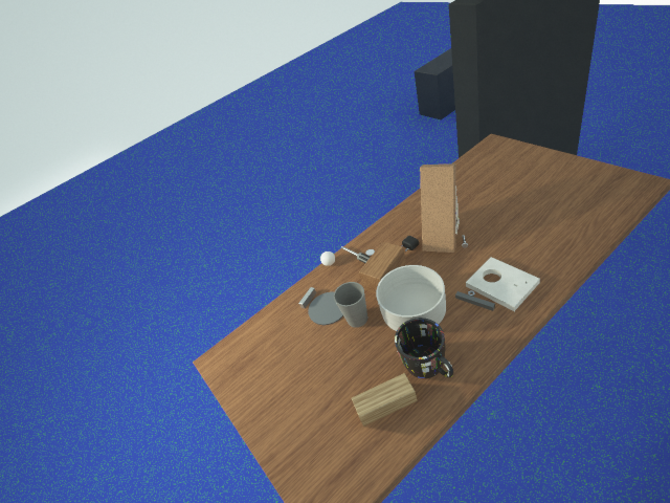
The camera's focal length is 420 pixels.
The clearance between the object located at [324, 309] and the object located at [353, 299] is 1 centimeter.
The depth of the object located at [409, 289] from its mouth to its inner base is 6 centimeters.
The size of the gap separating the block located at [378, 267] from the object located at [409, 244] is 3 centimeters.
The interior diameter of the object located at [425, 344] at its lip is 9 centimeters.
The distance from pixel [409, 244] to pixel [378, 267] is 14 centimeters.
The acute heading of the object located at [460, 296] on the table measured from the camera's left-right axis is 37°.
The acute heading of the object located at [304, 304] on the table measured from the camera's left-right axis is 58°.
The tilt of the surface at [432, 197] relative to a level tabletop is 66°.
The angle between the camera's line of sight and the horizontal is 41°.
